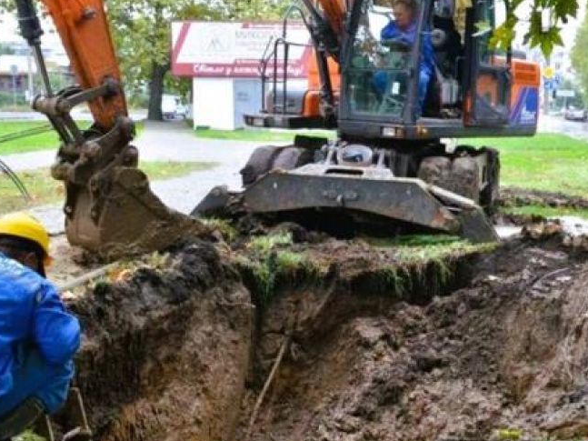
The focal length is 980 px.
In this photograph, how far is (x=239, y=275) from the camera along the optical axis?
28.5 ft

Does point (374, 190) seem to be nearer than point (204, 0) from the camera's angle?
Yes

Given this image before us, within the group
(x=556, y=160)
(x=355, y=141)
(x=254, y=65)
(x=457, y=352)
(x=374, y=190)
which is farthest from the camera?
(x=254, y=65)

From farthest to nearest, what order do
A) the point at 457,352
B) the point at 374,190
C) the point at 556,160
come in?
the point at 556,160
the point at 374,190
the point at 457,352

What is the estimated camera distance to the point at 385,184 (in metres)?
9.65

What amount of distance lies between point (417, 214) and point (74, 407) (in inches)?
178

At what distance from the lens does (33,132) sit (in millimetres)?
9879

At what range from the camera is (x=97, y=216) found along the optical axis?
8927mm

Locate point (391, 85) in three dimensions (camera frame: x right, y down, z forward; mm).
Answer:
(1093, -1522, 10958)

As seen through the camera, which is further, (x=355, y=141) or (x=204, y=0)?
(x=204, y=0)

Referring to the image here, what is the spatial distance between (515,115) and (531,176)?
7036mm

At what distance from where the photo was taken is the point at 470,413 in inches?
270

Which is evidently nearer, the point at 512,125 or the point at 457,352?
the point at 457,352

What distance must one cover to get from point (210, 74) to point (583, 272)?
106 ft

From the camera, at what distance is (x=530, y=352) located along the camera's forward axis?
792cm

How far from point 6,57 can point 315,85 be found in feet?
233

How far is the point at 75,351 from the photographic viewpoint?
464 cm

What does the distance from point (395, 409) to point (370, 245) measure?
259 centimetres

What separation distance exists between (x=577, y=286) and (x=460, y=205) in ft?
5.90

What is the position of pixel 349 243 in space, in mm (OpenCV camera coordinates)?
(549, 225, 9663)

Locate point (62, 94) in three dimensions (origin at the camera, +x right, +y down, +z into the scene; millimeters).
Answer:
(-2062, -1126, 8837)

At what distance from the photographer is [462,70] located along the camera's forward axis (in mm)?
11532

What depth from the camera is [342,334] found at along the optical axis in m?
8.81
